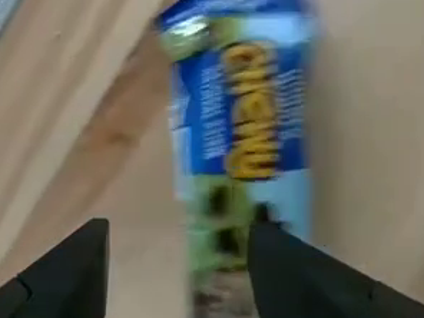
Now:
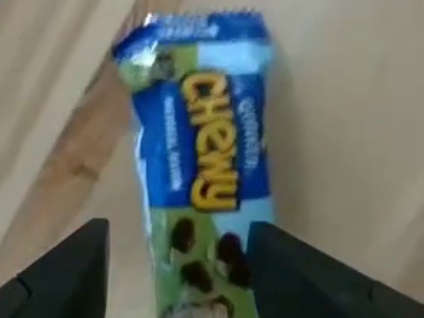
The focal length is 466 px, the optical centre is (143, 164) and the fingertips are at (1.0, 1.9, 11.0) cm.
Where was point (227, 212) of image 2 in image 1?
[262, 181]
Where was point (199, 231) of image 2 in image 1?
[234, 199]
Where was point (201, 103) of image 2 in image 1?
[241, 73]
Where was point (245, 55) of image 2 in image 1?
[289, 28]
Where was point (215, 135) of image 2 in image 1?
[254, 105]
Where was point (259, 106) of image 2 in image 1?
[299, 80]
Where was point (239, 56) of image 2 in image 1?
[283, 30]
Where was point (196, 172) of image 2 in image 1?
[233, 141]
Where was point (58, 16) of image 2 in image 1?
out of view
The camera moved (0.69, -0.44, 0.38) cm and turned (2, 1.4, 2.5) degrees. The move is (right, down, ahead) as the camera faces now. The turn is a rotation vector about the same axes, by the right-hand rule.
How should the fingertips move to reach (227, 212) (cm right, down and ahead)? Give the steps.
Same point in image 1: (262, 181)
Lens distortion: small
With the camera's turn undone = (262, 181) rotated by (-2, -1.4, -2.5) degrees = (251, 192)
Disparity in x = 251 - 227 = 24 px
Pixels from centre = 251 - 143 = 108 px
Depth = (focal length × move right - pixels from centre × move ahead) / disparity = (466 × 0.69 - 108 × 0.38) / 24 = (321.54 - 41.04) / 24 = 280.5 / 24 = 11.7 cm
Right of the camera = (x - centre x) × depth / focal length = (227 - 143) × 11.7 / 466 = 2.1 cm
Down from the camera = (y - centre y) × depth / focal length = (212 - 164) × 11.7 / 466 = 1.2 cm
From the fingertips = (right, down, depth) - fingertips = (2.1, 1.2, 11.7) - (1.0, 1.9, 11.0) = (1.1, -0.7, 0.7) cm
Would closing now pinch that exact spot? maybe
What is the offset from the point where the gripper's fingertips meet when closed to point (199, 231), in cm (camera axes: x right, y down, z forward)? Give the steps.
Same point in image 1: (234, 199)
Lens distortion: small
With the camera's turn undone = (234, 199) rotated by (-2, -1.4, -2.5) degrees = (224, 211)
Disparity in x = 224 - 199 = 25 px
Pixels from centre = 224 - 143 = 81 px
Depth = (focal length × move right - pixels from centre × move ahead) / disparity = (466 × 0.69 - 81 × 0.38) / 25 = (321.54 - 30.78) / 25 = 290.76 / 25 = 11.6 cm
Right of the camera = (x - centre x) × depth / focal length = (199 - 143) × 11.6 / 466 = 1.4 cm
Down from the camera = (y - centre y) × depth / focal length = (231 - 164) × 11.6 / 466 = 1.7 cm
From the fingertips = (right, down, depth) - fingertips = (1.4, 1.7, 11.6) - (1.0, 1.9, 11.0) = (0.4, -0.2, 0.6) cm
Would closing now pinch that exact spot? maybe
